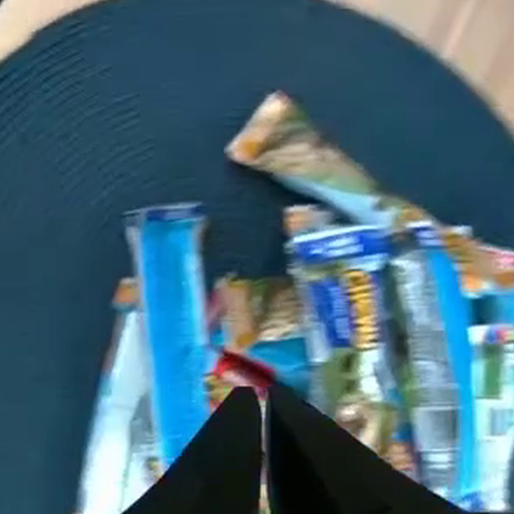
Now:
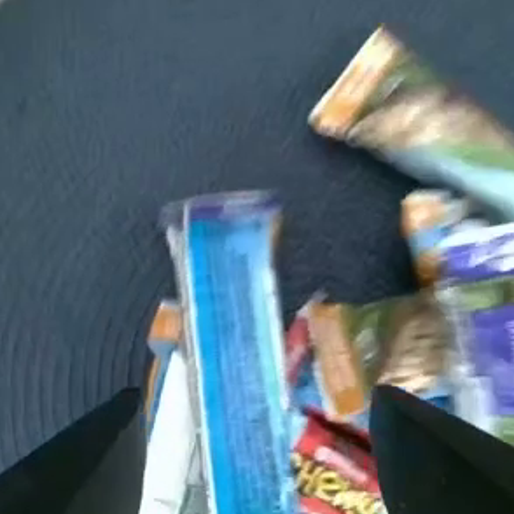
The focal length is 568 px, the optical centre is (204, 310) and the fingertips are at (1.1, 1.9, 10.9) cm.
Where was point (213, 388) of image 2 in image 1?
[157, 332]
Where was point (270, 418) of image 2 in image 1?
[194, 354]
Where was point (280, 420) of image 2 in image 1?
[201, 353]
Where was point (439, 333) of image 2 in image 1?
[296, 296]
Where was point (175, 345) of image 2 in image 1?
[132, 305]
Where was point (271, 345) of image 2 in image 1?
[197, 305]
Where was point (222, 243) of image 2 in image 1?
[164, 239]
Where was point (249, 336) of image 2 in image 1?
[182, 300]
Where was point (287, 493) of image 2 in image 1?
[203, 398]
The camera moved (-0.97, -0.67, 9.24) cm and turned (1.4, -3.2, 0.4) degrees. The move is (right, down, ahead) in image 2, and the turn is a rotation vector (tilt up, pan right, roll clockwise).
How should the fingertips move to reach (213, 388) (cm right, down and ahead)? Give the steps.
Match in image 1: (157, 332)
Lens distortion: small
Corrected for the turn = (157, 332) rotated by (-1.4, 3.2, -0.4) degrees = (189, 346)
Shift in y = 346 − 388 = -42 px
Pixels from centre = 346 − 310 = 36 px
Depth = (focal length × move down − pixels from centre × move ahead) ÷ shift = (568 × (-0.67) − 36 × 9.24) ÷ (-42) = (-380.56 − 332.64) ÷ (-42) = -713.2 ÷ (-42) = 17.0 cm
Right of the camera = (x − centre x) × depth ÷ focal length = (213 − 204) × 17.0 ÷ 568 = 0.3 cm
Down from the camera = (y − centre y) × depth ÷ focal length = (388 − 310) × 17.0 ÷ 568 = 2.3 cm
From the fingertips = (right, down, depth) − fingertips = (0.3, 2.3, 17.0) − (1.1, 1.9, 10.9) = (-0.8, 0.4, 6.1) cm
Between the fingers? no
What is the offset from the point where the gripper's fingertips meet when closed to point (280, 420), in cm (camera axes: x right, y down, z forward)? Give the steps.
Match in image 1: (201, 353)
Lens distortion: small
Corrected for the turn = (201, 353) rotated by (-1.4, 3.2, -0.4) degrees = (233, 367)
Shift in y = 367 − 420 = -53 px
Pixels from centre = 367 − 310 = 57 px
Depth = (focal length × move down − pixels from centre × move ahead) ÷ shift = (568 × (-0.67) − 57 × 9.24) ÷ (-53) = (-380.56 − 526.68) ÷ (-53) = -907.24 ÷ (-53) = 17.1 cm
Right of the camera = (x − centre x) × depth ÷ focal length = (280 − 204) × 17.1 ÷ 568 = 2.3 cm
Down from the camera = (y − centre y) × depth ÷ focal length = (420 − 310) × 17.1 ÷ 568 = 3.3 cm
From the fingertips = (right, down, depth) − fingertips = (2.3, 3.3, 17.1) − (1.1, 1.9, 10.9) = (1.2, 1.4, 6.2) cm
Between the fingers? no
